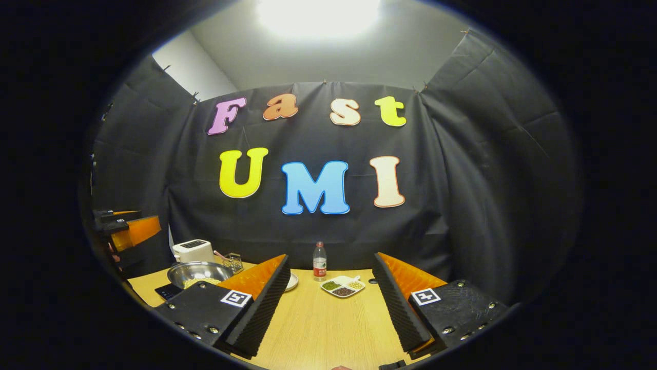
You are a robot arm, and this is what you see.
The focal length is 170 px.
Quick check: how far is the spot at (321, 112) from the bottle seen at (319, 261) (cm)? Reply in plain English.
Somewhere around 90.6 cm.

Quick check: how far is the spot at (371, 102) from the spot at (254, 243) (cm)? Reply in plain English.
Somewhere around 118.1 cm.

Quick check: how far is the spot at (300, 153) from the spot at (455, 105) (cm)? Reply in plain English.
Somewhere around 94.6 cm.

